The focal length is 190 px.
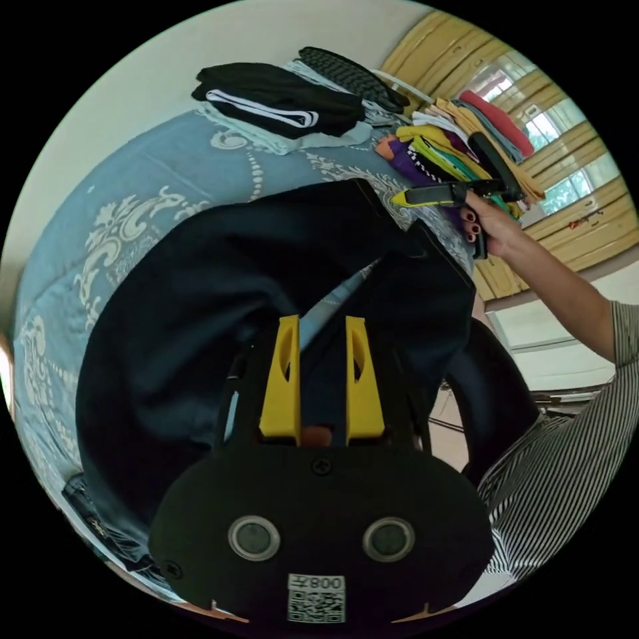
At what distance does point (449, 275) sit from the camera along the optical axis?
394 millimetres

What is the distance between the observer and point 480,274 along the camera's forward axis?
4.780 feet

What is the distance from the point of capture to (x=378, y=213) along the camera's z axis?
362 mm

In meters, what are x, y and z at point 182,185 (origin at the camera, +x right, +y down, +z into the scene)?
(-0.295, -0.291, 0.257)

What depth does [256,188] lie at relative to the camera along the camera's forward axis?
0.994 ft

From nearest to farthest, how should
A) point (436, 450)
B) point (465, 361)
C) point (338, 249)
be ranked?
1. point (338, 249)
2. point (465, 361)
3. point (436, 450)

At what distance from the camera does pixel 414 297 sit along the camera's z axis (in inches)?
13.64

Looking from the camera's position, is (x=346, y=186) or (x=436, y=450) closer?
(x=346, y=186)

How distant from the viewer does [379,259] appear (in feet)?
1.134

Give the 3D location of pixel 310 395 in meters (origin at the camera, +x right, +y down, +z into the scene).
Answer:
(-0.019, 0.104, 0.266)

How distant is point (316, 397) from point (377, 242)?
11.96 inches

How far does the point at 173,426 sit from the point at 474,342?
2.105ft

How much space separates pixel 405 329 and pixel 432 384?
0.127 metres

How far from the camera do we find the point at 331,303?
0.307m

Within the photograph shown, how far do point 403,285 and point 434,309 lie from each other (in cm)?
8.7

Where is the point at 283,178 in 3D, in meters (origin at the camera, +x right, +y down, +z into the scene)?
(-0.085, -0.315, 0.326)

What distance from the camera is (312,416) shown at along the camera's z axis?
258 mm

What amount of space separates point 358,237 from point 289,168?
9.49 inches

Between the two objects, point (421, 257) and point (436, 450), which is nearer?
point (421, 257)

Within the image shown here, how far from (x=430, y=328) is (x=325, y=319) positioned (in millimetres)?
216

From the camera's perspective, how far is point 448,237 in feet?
1.500

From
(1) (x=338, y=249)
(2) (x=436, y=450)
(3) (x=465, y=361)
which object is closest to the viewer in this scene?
(1) (x=338, y=249)
